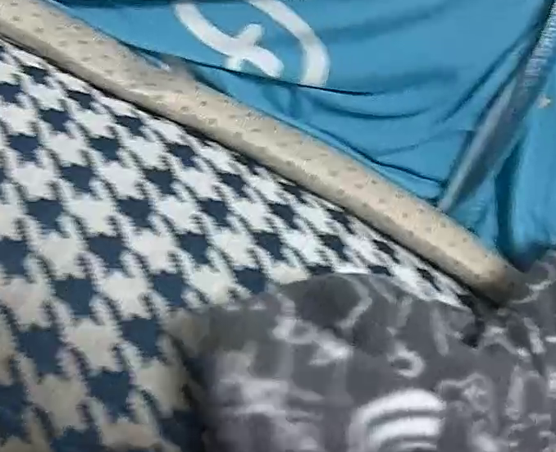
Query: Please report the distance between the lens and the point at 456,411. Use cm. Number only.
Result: 17.6
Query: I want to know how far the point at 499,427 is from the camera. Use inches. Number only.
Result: 7.6
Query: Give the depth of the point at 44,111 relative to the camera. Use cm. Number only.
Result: 22.4
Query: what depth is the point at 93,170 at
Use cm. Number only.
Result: 21.5
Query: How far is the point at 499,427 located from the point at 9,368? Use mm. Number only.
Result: 159
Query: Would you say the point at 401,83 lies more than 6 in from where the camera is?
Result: yes
